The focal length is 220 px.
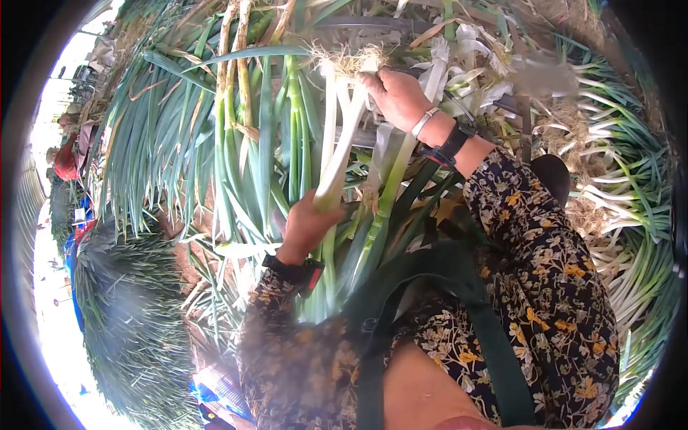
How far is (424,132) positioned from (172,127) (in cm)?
69.1

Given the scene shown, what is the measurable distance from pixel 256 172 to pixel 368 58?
1.150 feet

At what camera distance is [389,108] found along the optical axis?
25.7cm

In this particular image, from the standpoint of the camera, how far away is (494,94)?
0.34 m

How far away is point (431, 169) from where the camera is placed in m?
0.43

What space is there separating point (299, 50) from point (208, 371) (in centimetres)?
161.6

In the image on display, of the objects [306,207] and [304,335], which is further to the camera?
[306,207]

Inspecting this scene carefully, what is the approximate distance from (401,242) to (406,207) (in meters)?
0.08

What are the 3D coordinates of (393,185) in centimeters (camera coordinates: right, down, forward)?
(7.9, -6.7, 41.0)

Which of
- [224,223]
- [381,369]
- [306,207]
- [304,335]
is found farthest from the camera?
[224,223]

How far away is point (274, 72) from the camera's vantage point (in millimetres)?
475

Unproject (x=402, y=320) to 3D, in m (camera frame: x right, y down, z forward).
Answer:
(0.060, 0.122, 0.244)

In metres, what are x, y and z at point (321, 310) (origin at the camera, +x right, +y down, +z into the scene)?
(-0.065, 0.185, 0.427)

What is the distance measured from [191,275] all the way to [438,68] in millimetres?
1438

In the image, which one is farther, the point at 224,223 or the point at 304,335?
the point at 224,223

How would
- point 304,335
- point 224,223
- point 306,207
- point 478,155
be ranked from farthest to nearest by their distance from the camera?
point 224,223 > point 306,207 > point 304,335 > point 478,155

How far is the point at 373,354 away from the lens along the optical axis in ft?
0.64

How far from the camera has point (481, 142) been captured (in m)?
0.23

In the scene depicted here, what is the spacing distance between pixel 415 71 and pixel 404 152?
21.0 centimetres

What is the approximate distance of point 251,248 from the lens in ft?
1.96

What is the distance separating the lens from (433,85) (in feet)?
1.27

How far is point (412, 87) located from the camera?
9.50 inches
